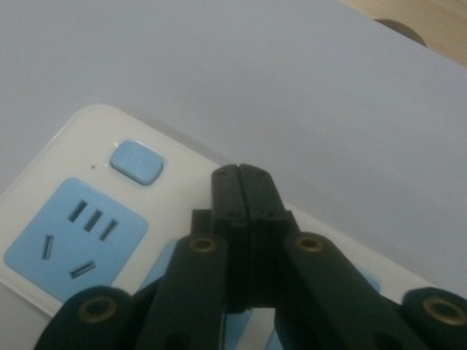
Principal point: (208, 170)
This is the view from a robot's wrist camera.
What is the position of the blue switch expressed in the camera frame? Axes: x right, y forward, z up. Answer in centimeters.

(-2.6, 11.7, 0.3)

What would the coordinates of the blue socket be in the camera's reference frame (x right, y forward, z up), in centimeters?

(-4.3, 10.6, -2.2)

